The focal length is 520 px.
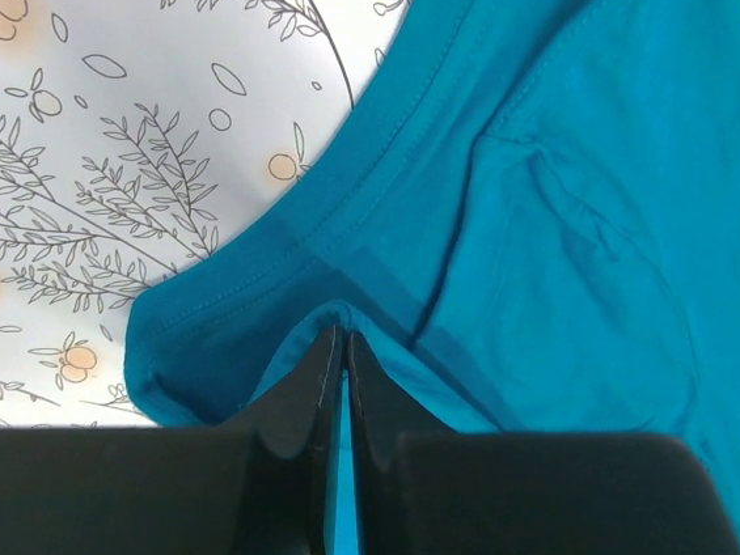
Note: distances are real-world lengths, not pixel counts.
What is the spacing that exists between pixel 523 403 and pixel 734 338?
3.94 inches

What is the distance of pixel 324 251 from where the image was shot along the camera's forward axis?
16.8 cm

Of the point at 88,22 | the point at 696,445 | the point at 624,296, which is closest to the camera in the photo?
the point at 88,22

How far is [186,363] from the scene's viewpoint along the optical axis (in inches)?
7.11

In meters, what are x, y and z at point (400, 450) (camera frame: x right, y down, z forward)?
(0.002, 0.011, 0.033)

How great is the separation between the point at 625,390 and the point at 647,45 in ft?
0.466

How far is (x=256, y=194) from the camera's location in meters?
0.157

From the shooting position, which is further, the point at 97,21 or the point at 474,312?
the point at 474,312

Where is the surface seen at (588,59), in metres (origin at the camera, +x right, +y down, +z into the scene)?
(0.065, -0.065, 0.155)

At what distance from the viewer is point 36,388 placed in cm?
17.5

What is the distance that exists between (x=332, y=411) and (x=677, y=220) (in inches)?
6.61

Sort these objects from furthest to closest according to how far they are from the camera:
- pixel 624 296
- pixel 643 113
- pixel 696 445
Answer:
pixel 696 445 → pixel 624 296 → pixel 643 113

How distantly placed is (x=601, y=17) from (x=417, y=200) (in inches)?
2.84

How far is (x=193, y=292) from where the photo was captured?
0.166 meters

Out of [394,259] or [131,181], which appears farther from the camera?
[394,259]

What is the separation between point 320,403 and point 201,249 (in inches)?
3.56

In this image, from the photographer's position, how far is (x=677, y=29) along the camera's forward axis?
0.157 metres

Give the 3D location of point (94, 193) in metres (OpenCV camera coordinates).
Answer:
(-0.081, -0.025, 0.146)

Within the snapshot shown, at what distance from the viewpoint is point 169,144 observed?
0.144 meters

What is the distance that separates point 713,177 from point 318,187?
142mm

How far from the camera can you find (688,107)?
0.565ft

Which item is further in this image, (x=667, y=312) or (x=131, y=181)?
(x=667, y=312)

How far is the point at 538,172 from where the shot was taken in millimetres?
168
